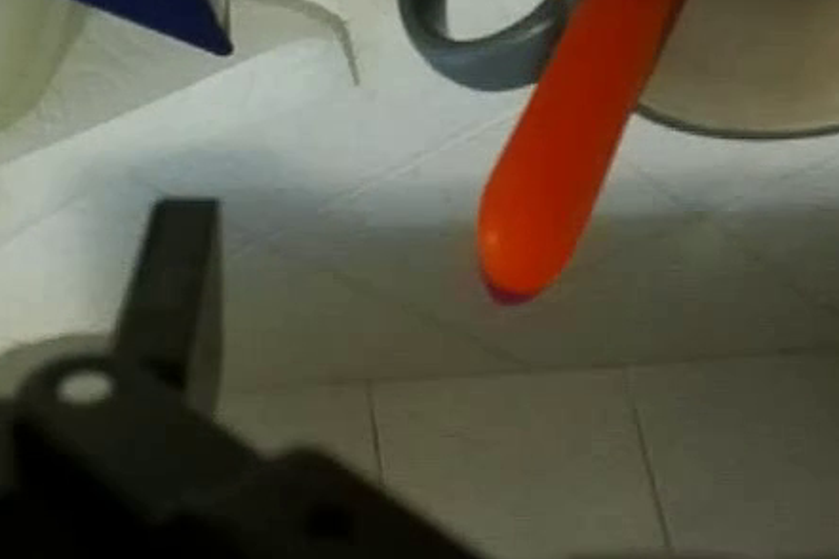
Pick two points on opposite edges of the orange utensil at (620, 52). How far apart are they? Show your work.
Physical size ≈ 1.4 cm
Edge pixels: (566, 28), (653, 67)
Apparent size = sqrt((653 - 566)^2 + (67 - 28)^2) = 95 px
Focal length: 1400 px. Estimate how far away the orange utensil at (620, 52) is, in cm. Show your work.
Distance from the camera = focal length * physical size / apparent size = 1400 * 1.4 / 95 = 20.6 cm
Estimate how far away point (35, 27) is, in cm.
29.2
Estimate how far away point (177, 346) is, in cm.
12.6
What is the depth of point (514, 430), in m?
0.561
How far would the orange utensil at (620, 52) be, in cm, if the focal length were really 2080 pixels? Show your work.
Distance from the camera = focal length * physical size / apparent size = 2080 * 1.4 / 95 = 30.7 cm
